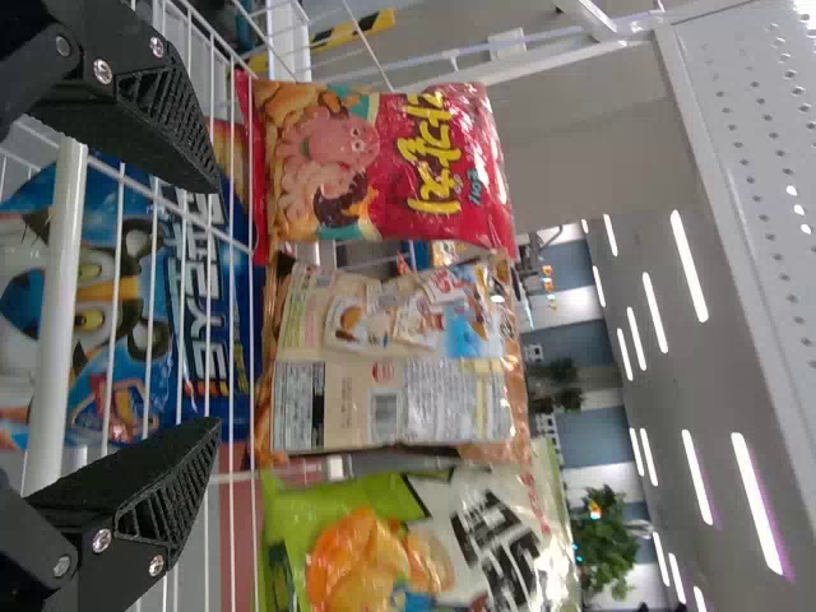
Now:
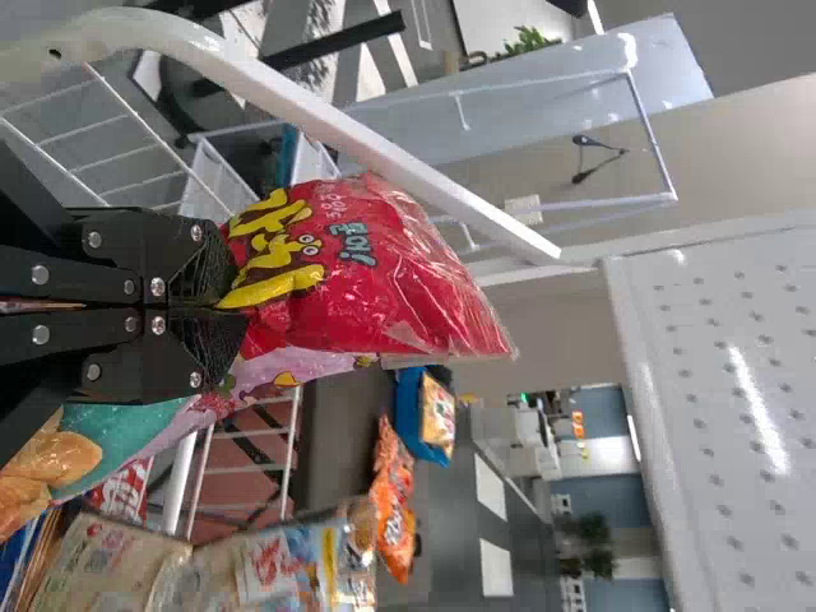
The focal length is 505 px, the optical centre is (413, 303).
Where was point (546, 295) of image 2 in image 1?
[537, 135]
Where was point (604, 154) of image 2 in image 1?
out of view
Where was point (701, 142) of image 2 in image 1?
out of view
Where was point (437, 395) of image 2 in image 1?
hidden
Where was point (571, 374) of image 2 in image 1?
[558, 214]
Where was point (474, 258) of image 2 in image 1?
hidden
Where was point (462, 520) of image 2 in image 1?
hidden
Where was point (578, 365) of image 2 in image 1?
[564, 205]
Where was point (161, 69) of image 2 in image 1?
out of view
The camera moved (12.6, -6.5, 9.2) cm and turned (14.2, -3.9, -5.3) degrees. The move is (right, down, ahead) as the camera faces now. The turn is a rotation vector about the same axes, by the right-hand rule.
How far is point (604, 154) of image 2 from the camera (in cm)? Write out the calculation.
Match in image 1: out of view, so can't triangulate
Estimated depth: about 164.6 cm
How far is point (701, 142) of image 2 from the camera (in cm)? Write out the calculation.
Match in image 1: out of view, so can't triangulate
Estimated depth: about 155.0 cm
